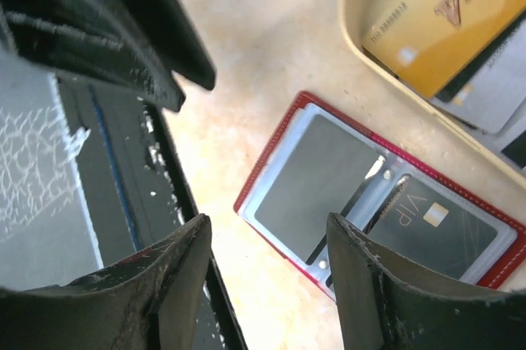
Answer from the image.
Operator: Would telling the robot to swing its gripper leftward in the camera frame send it toward it or away from it, with respect to the gold VIP card seen at (428, 34)?
Robot: away from it
Operator: Is the gold VIP card seen at (428, 34) lost if only the left half of the frame is kept?
Robot: yes
